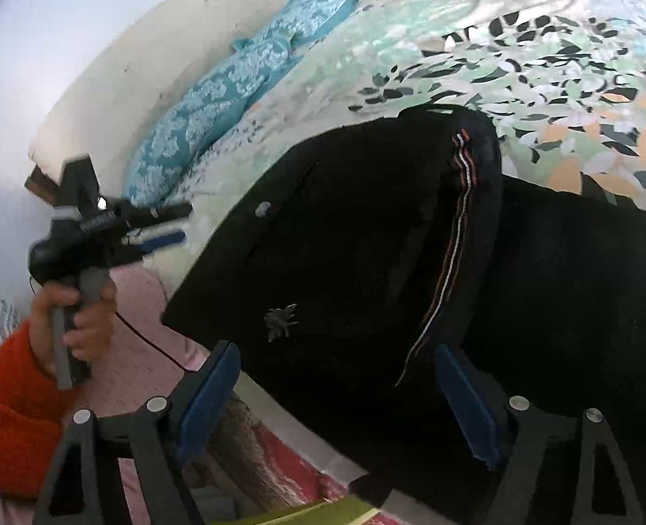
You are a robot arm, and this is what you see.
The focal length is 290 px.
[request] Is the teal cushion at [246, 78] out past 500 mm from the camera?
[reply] yes
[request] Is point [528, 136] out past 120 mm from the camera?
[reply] yes
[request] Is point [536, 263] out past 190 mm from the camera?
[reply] no
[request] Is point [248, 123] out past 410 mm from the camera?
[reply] yes
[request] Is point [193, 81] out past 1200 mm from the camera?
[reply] no
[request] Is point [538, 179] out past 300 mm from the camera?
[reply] no
